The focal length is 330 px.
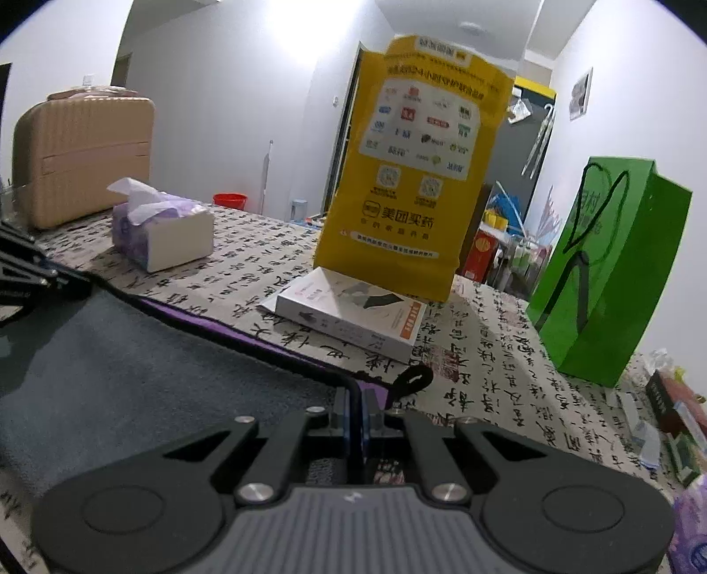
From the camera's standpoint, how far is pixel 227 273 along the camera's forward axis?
0.37 metres

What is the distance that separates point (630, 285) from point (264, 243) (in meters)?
0.49

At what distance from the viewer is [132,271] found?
324 millimetres

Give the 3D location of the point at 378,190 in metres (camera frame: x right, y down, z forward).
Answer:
(0.025, -0.137, 0.334)

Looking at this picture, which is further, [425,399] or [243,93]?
[243,93]

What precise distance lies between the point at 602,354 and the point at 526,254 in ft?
5.06

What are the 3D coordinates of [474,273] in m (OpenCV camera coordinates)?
(0.684, -0.261, 1.773)

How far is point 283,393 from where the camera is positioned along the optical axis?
0.648ft

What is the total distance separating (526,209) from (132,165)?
2.81 meters

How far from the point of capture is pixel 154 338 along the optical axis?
213 mm

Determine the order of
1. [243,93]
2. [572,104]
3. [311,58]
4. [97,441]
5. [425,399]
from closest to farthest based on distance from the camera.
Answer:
[97,441]
[425,399]
[572,104]
[311,58]
[243,93]

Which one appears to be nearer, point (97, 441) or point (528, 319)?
point (97, 441)

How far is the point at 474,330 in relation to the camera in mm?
371

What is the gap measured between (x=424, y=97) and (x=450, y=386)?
280 millimetres

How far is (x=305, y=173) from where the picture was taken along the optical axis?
2799 mm

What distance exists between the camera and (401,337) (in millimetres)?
281

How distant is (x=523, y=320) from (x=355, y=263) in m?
0.26

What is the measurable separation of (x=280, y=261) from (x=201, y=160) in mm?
3043

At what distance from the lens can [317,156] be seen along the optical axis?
2.87 meters

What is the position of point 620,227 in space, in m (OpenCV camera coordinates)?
(0.289, -0.099, 0.260)

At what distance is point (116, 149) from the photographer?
443 millimetres

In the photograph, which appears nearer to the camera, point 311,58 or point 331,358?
point 331,358

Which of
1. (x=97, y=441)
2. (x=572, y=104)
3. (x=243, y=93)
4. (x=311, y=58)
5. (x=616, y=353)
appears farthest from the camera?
(x=243, y=93)
